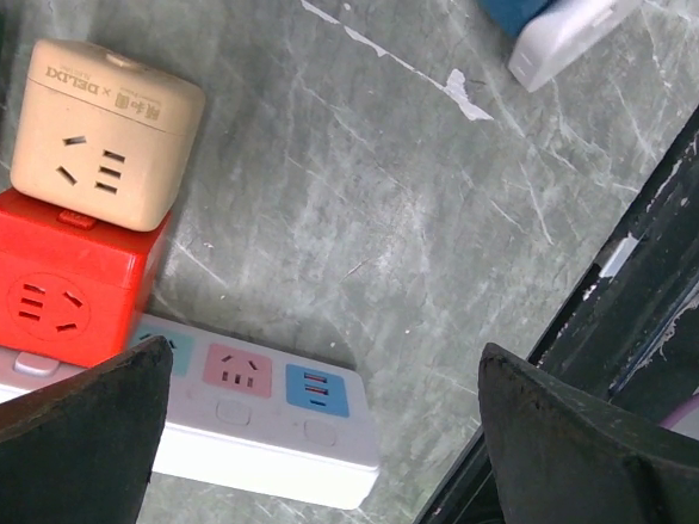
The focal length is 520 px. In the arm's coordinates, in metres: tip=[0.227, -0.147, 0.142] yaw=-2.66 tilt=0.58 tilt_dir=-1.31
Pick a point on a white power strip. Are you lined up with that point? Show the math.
White power strip: pixel (267, 435)
Going straight down, the gripper lands at: (299, 242)
Gap right in the image ~ -0.020 m
Gap up in the image ~ -0.070 m
Image right, in the arm's axes = (cos(yaw), sin(yaw)) = (cos(-2.66), sin(-2.66)) = (-0.886, -0.463)
Image up, in the arm's axes = (-sin(yaw), cos(yaw)) = (0.463, -0.886)
Move = gap right * image right + gap up * image up = -0.020 * (-0.886, -0.463) + (-0.070) * (0.463, -0.886) = (-0.015, 0.071) m
Target = tip + move = (0.227, -0.147) + (-0.015, 0.071) = (0.212, -0.076) m
Length of the move = sqrt((-0.015)**2 + 0.071**2) = 0.073 m
Lined up (within 0.02 m)? 0.073 >= 0.02, so no
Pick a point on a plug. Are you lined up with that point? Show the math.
Plug: pixel (110, 113)
Going straight down, the gripper lands at: (299, 242)
Gap right in the image ~ -0.071 m
Gap up in the image ~ 0.065 m
Image right, in the arm's axes = (cos(yaw), sin(yaw)) = (cos(-2.66), sin(-2.66)) = (-0.886, -0.463)
Image up, in the arm's axes = (-sin(yaw), cos(yaw)) = (0.463, -0.886)
Move = gap right * image right + gap up * image up = -0.071 * (-0.886, -0.463) + 0.065 * (0.463, -0.886) = (0.093, -0.025) m
Target = tip + move = (0.227, -0.147) + (0.093, -0.025) = (0.320, -0.172) m
Length of the move = sqrt(0.093**2 + (-0.025)**2) = 0.096 m
Lined up (within 0.02 m)? 0.096 >= 0.02, so no
